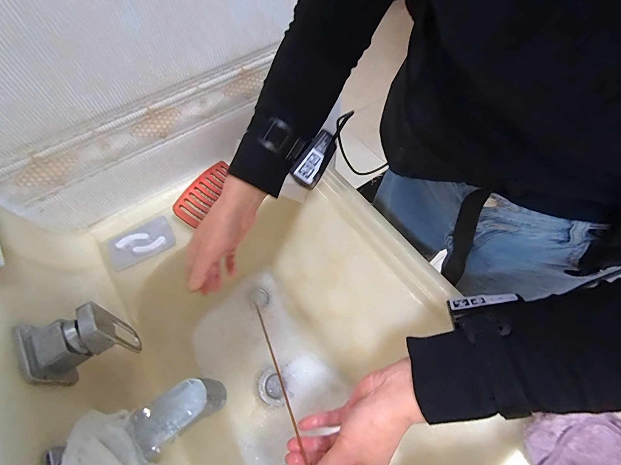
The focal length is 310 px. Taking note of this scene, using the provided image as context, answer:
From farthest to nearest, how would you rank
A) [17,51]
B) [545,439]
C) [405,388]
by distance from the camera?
[545,439] → [17,51] → [405,388]

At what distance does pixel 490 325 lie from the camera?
267 mm

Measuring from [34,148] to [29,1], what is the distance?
15.6cm

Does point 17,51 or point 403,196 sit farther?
point 403,196

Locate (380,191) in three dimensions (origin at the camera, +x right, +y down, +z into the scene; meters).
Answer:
(0.156, -0.091, 0.687)

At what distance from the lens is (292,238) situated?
0.56 metres

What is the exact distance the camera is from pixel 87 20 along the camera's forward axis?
12.82 inches

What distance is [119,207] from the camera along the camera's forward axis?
0.50 meters

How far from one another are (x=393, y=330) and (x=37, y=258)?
0.51 m

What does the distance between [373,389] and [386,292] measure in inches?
8.09

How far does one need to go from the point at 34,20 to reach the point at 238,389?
0.54 metres

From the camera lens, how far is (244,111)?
0.52 m

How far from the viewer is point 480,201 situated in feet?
1.08

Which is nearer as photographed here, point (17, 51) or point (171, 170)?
point (17, 51)

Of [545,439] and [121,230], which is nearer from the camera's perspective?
[545,439]

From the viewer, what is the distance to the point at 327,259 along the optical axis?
1.688 feet

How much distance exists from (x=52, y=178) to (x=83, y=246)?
4.35 inches

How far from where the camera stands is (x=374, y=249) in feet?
1.61

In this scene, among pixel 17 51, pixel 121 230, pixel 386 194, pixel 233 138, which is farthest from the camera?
pixel 386 194

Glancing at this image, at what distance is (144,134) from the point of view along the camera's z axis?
1.453ft

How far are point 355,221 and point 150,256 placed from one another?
0.33 metres

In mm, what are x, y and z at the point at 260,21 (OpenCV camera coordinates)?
(-71, -299, 435)

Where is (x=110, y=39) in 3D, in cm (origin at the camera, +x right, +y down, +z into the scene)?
(-22.6, -21.8, 34.6)
